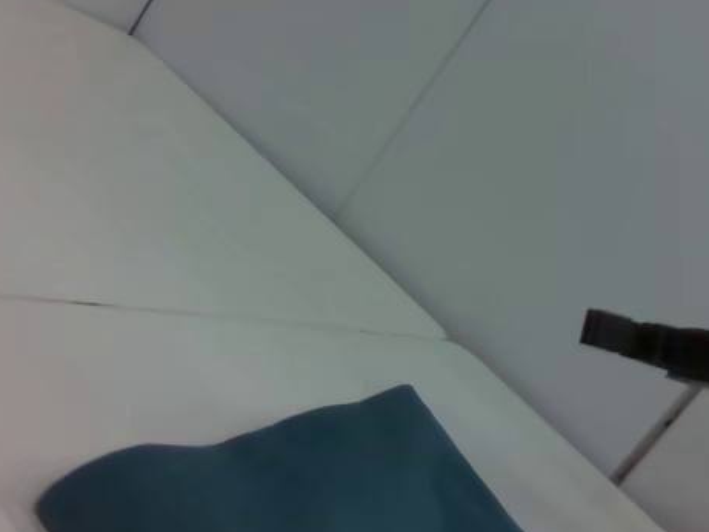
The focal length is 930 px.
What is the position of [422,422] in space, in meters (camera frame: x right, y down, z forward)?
(0.042, 0.096, 0.581)

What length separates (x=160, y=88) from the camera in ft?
3.320

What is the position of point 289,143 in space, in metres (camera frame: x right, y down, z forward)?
(-0.071, -0.135, 1.031)

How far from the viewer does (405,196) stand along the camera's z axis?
953 mm

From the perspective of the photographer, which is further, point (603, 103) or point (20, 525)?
point (603, 103)

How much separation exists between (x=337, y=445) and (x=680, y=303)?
42.8cm

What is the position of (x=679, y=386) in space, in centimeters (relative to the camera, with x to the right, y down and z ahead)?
(27.7, 10.3, 81.0)

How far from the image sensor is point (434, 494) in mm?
509

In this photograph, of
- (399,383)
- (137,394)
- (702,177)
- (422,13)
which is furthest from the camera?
(422,13)

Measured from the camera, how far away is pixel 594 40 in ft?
2.825

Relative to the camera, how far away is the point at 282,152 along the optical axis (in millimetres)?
1036

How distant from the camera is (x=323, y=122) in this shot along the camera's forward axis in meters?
1.010

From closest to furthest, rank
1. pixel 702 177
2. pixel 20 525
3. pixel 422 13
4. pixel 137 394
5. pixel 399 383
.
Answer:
1. pixel 20 525
2. pixel 137 394
3. pixel 399 383
4. pixel 702 177
5. pixel 422 13

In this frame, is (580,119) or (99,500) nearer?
(99,500)

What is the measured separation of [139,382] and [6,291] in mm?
78

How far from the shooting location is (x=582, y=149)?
862 mm

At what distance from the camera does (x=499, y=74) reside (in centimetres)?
90.8

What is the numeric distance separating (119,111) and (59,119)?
12.0 centimetres

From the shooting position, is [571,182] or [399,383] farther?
[571,182]

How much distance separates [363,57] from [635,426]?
1.511 feet

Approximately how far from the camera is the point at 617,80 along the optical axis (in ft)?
2.784

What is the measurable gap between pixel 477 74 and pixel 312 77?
0.196 m

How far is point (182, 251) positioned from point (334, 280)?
0.199 m
